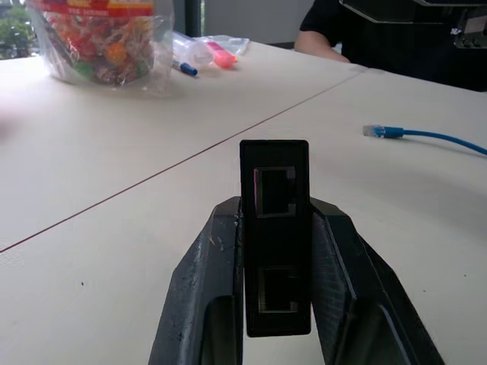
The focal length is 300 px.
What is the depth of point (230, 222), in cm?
7.5
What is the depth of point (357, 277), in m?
0.061
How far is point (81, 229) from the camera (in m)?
0.185
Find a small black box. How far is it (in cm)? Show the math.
Location: (275, 244)
Opposite edges: (274, 139), (281, 335)
Apparent size = √((281 − 274)² + (335 − 139)²) = 196 px
Real size ≈ 5.5 cm
Depth = focal length × real size ÷ apparent size = 300 × 5.5 ÷ 196 = 8.4 cm
